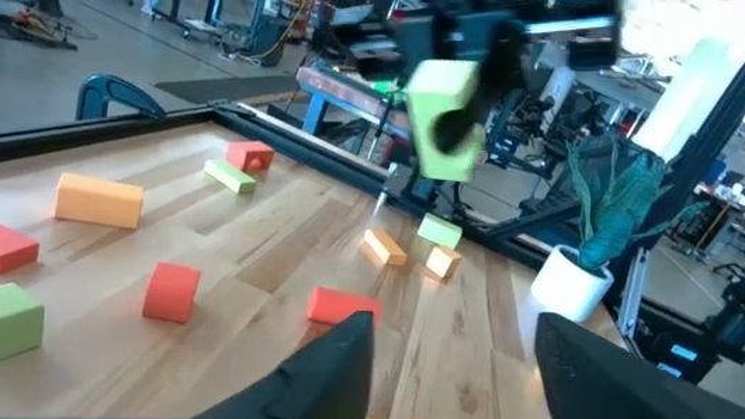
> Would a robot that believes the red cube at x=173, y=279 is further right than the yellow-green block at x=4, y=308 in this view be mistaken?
no
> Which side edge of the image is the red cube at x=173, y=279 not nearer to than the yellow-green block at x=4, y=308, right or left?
left
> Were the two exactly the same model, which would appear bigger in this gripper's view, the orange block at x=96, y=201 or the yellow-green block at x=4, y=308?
the yellow-green block
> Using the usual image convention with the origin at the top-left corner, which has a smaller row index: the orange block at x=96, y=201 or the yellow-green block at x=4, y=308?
the orange block
